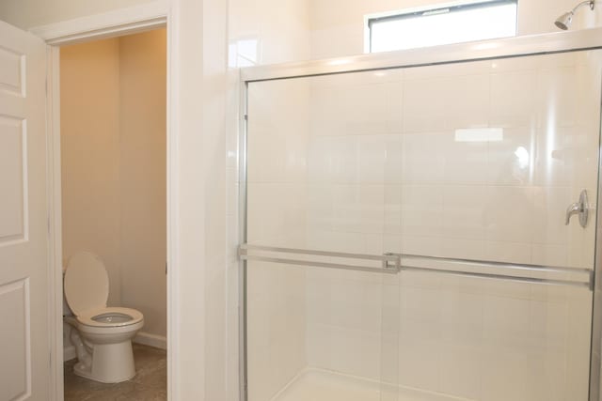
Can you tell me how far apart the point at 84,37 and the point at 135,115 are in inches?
51.1

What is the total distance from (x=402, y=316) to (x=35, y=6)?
8.02 feet

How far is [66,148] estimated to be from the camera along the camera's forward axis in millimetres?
3035

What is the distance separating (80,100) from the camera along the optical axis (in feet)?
10.2

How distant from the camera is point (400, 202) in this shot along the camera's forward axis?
1977mm

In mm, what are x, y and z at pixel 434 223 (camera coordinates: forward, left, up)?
(1999, -630, -107)

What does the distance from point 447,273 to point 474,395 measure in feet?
2.56

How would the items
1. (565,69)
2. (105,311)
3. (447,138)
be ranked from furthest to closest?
(105,311) → (447,138) → (565,69)

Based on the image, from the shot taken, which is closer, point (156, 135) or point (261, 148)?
point (261, 148)

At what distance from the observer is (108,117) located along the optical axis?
10.9 feet

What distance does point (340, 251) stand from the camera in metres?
2.05

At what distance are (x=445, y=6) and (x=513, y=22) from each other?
0.39 metres

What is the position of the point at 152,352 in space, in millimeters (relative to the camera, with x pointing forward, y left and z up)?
(3213, 1127, -1159)

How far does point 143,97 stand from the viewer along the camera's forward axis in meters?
3.29

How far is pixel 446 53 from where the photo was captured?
167 centimetres

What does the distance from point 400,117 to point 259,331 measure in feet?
4.09

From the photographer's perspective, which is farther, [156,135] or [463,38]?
[156,135]

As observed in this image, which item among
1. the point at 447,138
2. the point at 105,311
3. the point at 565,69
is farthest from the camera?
the point at 105,311

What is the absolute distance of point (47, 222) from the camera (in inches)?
85.3

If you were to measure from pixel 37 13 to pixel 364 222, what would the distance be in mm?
1975

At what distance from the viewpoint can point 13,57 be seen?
1966 millimetres

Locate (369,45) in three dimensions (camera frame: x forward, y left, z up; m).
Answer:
(2.73, -0.44, 1.00)

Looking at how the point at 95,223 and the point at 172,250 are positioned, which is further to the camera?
the point at 95,223
